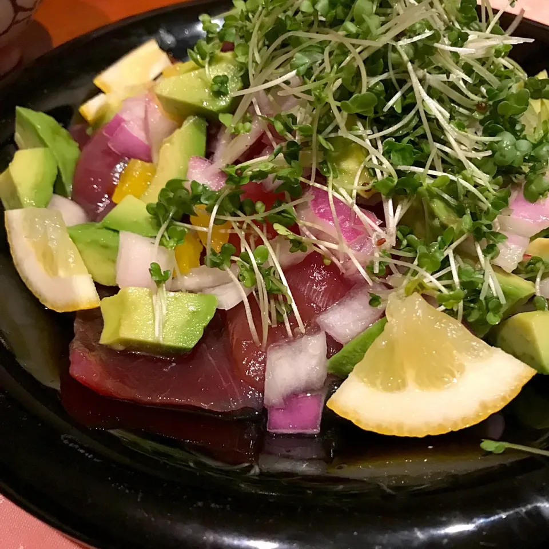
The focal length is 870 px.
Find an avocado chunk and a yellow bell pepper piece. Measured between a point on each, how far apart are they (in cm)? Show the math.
Avocado chunk: at (140, 321), depth ≈ 19.4 cm
Yellow bell pepper piece: at (215, 231), depth ≈ 21.1 cm
Offset in the image plane ≈ 2.6 cm
Depth offset = 21.1 - 19.4 = 1.7 cm
Straight-line distance = √(offset in the image plane² + depth offset²) = √(2.6² + 1.7²) = 3.1 cm
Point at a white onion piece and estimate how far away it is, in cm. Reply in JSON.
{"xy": [294, 368], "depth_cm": 19.4}
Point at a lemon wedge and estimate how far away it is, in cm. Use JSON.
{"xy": [426, 376], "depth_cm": 17.8}
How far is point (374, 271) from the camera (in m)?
0.196
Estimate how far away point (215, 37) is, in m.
0.231
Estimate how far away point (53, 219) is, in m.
0.213
